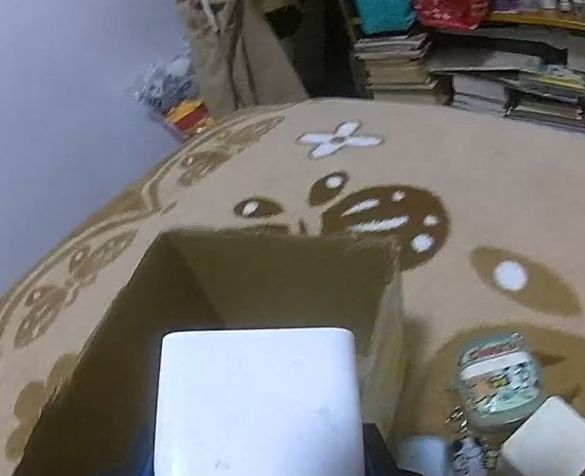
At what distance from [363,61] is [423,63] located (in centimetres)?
16.9

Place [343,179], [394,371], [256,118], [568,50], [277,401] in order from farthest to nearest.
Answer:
[568,50] → [256,118] → [343,179] → [394,371] → [277,401]

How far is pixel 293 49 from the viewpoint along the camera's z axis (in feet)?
4.129

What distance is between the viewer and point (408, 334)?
0.284 metres

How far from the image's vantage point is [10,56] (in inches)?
39.22

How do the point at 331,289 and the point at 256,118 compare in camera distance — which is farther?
the point at 256,118

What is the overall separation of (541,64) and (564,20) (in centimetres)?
16.1

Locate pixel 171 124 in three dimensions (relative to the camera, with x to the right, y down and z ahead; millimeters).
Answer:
(-367, -362, 1311)

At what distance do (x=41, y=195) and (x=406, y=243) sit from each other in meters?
1.163

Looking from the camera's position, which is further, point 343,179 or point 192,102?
point 192,102

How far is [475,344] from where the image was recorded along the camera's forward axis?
0.243m

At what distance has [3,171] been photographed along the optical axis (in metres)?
1.060

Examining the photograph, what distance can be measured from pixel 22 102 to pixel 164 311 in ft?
3.762

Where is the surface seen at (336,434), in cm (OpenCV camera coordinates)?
(1.1, 4.4, 9.3)

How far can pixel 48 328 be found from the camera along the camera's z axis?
40.8 cm

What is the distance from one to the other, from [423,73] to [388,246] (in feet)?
3.404

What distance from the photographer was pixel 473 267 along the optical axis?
31.0 centimetres

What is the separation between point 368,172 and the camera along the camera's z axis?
0.438m

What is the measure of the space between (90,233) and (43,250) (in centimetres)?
78.7

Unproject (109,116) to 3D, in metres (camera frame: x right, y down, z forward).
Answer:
(-0.550, -0.397, 1.253)

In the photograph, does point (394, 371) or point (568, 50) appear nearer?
point (394, 371)

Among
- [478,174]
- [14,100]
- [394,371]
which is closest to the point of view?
[394,371]

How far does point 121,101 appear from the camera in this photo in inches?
49.87
